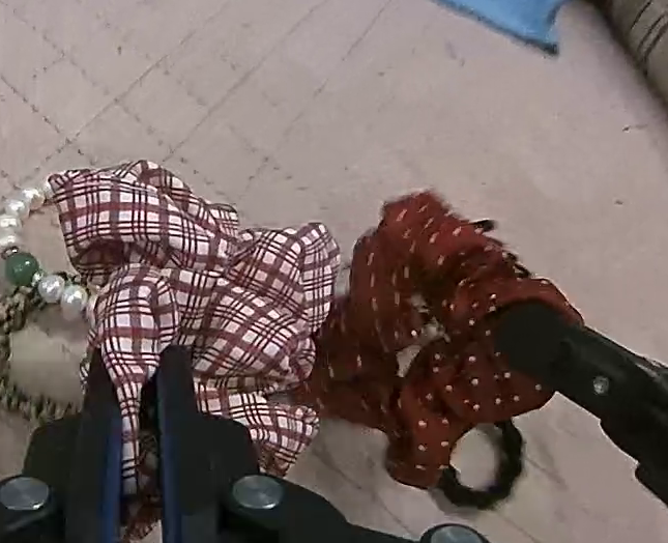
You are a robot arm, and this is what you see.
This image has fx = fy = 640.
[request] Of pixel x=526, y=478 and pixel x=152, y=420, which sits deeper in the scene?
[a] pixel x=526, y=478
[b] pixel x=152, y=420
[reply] a
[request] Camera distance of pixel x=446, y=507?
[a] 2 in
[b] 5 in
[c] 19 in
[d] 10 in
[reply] d
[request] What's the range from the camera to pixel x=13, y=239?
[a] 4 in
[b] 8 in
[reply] b
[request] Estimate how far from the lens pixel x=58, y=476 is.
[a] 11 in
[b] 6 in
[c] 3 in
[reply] c
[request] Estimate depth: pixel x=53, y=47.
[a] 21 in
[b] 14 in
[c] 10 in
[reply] c
